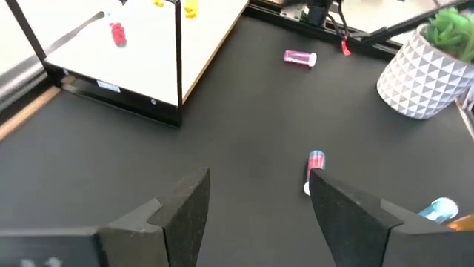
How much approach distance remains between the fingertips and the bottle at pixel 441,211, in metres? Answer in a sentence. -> Depth-wise, along the approach, the bottle at pixel 441,211 lies in front of the fingers by 0.160 metres.
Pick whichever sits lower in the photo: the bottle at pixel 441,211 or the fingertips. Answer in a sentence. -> The bottle at pixel 441,211 is lower in the photo.
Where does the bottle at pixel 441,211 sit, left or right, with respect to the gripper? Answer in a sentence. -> For alignment with the bottle at pixel 441,211, the direction of travel is right.
